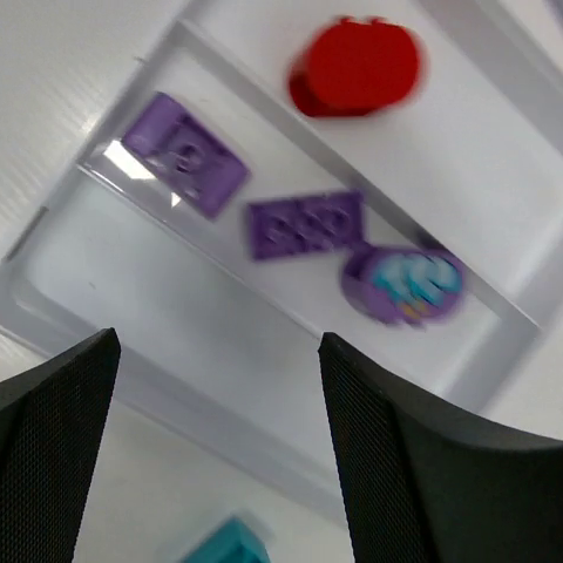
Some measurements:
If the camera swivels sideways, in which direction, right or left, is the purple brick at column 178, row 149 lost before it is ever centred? Right
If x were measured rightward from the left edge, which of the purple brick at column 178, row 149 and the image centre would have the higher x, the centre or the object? The centre
